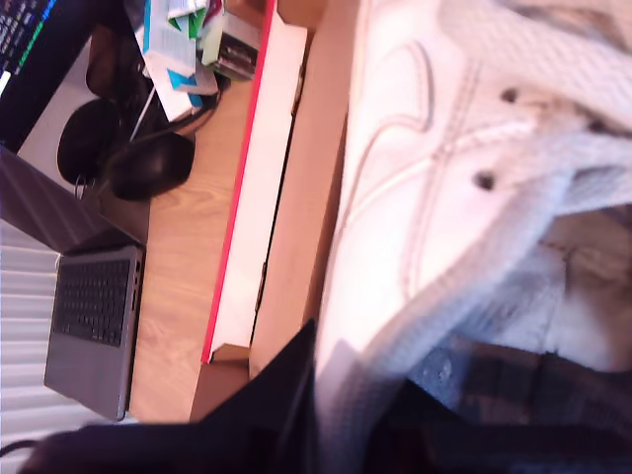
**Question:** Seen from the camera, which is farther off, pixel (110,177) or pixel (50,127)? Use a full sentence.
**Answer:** Checking pixel (110,177) against pixel (50,127), the farther from the camera turns out to be pixel (50,127).

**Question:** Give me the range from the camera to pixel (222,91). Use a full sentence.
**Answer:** The camera sees pixel (222,91) at a depth of 535 mm.

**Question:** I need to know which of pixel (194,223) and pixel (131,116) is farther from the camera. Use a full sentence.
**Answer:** Of pixel (194,223) and pixel (131,116), the more distant from the viewpoint is pixel (131,116).

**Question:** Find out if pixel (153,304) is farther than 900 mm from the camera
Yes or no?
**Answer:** No.

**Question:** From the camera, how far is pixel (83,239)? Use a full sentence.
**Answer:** Measured from the camera, pixel (83,239) is 689 mm away.

